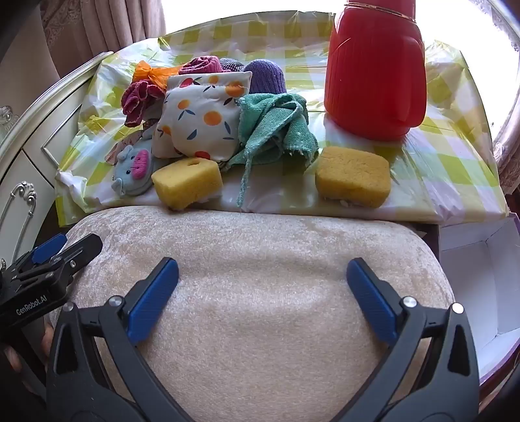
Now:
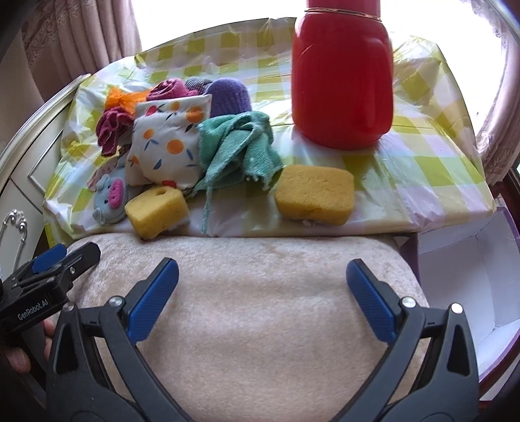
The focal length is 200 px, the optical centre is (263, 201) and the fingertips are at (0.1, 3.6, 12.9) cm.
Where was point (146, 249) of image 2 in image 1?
[174, 221]
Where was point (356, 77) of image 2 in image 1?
[391, 72]
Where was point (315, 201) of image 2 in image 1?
[356, 181]
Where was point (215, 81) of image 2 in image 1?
[252, 62]
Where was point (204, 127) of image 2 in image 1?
[245, 101]
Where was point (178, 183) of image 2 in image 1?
[213, 156]
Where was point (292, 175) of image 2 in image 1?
[332, 155]
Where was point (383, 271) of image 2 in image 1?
[416, 254]
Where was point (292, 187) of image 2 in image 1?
[333, 166]
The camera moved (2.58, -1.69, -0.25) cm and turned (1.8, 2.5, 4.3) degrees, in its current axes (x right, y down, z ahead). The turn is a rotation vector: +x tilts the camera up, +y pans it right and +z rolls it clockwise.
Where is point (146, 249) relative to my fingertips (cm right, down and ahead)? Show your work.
Same point in image 1: (174, 221)
Lens distortion: too large to triangulate
Depth by eye ≈ 14.5 cm
Right of the camera ≈ -9.9 cm
Down from the camera ≈ 4.0 cm
Offset = (right, down, depth) - fingertips = (-9.9, 4.0, 14.5) - (0.1, 3.6, 12.9) = (-10.0, 0.4, 1.6) cm
Would the fingertips close on that exact spot? no
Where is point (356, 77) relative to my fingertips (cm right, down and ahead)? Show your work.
Same point in image 1: (391, 72)
Lens distortion: too large to triangulate
Depth by eye ≈ 15.3 cm
Right of the camera ≈ 9.1 cm
Down from the camera ≈ -12.2 cm
Offset = (right, down, depth) - fingertips = (9.1, -12.2, 15.3) - (0.1, 3.6, 12.9) = (9.0, -15.8, 2.4) cm
Would the fingertips close on that exact spot? no
